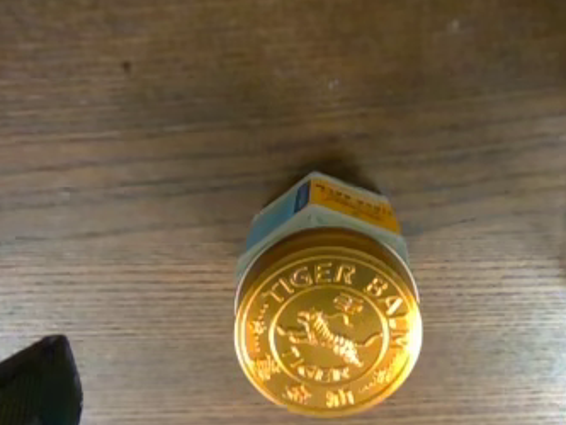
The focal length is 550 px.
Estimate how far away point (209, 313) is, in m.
0.17
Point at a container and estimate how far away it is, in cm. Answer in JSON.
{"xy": [328, 313], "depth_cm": 11.0}
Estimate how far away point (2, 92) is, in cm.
14.8
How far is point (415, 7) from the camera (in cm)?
14.5
